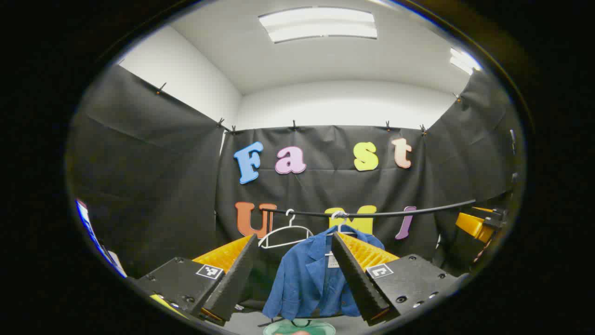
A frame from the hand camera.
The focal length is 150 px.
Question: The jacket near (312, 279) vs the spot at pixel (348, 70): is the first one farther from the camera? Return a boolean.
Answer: False

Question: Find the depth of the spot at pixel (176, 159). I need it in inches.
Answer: 27.5 in.

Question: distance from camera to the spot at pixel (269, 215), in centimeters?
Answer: 87.1 cm.

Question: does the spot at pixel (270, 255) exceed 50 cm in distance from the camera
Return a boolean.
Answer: True

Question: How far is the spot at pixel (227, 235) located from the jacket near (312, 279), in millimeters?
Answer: 780 mm.

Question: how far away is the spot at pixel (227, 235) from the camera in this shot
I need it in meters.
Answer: 0.886 m.

